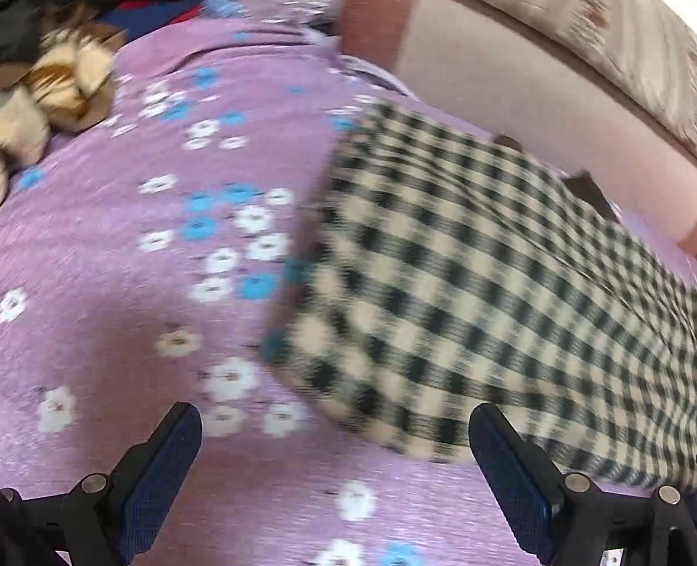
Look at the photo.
1. Which is at a greater distance from the camera, the pink headboard @ (x=546, y=89) or the purple flowered bedspread @ (x=90, y=278)?
The pink headboard
2. Which of these two is further from the camera: the spot at (x=267, y=129), the spot at (x=432, y=170)?
The spot at (x=267, y=129)
3. I want to know how far the folded black-and-cream checked garment @ (x=487, y=290) is from the camera. Round it.
Roughly 20 cm
4. What is the distance between the purple flowered bedspread @ (x=90, y=278) and the pink headboard @ (x=546, y=89), measured point to point? Round it.
Roughly 56 cm
5. Along the viewing direction, how far away is the spot at (x=219, y=277)? Round it.
Roughly 21 cm
6. For this image, determine the depth of the spot at (x=98, y=117). Round it.
Roughly 26 cm
